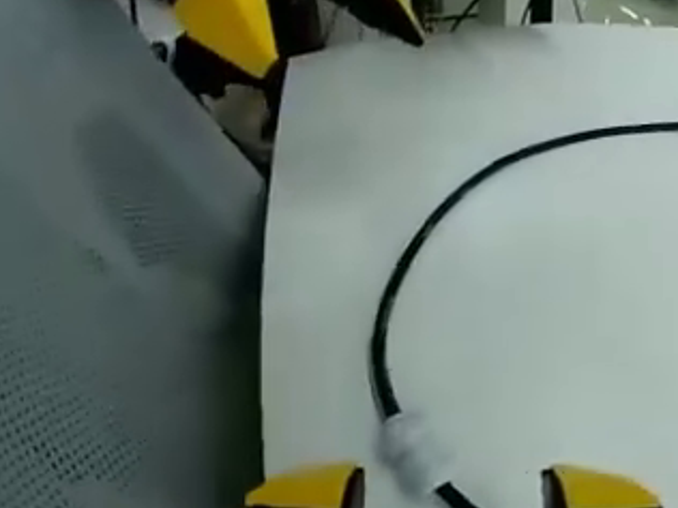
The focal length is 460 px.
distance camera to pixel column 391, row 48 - 487 millimetres
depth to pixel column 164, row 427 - 195 millimetres
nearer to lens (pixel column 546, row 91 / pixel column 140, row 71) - pixel column 140, row 71
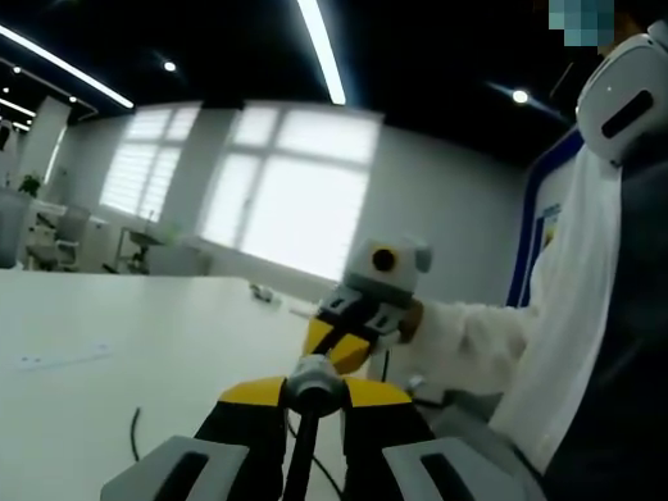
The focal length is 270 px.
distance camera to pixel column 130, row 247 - 2648 millimetres
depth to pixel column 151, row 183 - 2732 millimetres
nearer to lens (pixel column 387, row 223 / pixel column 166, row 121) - pixel column 387, row 223
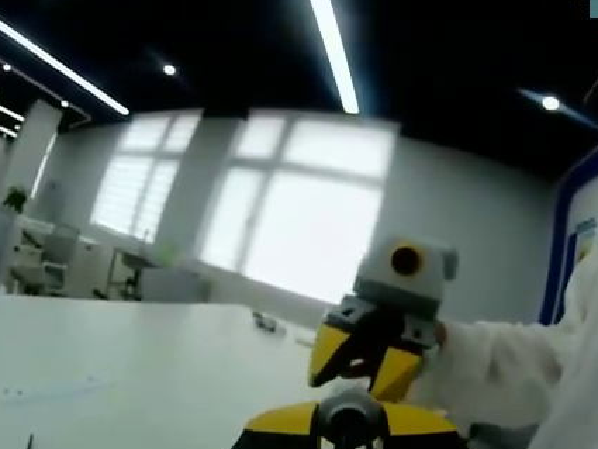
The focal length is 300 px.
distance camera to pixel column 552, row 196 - 1886 millimetres
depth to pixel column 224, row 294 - 2619 millimetres
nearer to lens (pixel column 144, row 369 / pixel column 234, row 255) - pixel column 144, row 369
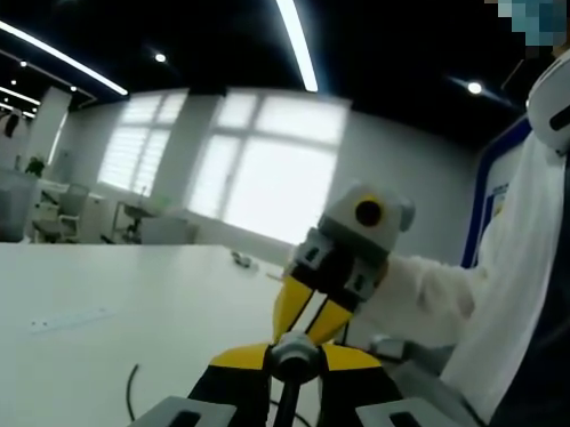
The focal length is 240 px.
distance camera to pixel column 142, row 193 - 2904 millimetres
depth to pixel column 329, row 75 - 2197 millimetres
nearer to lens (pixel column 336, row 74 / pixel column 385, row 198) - pixel column 385, row 198
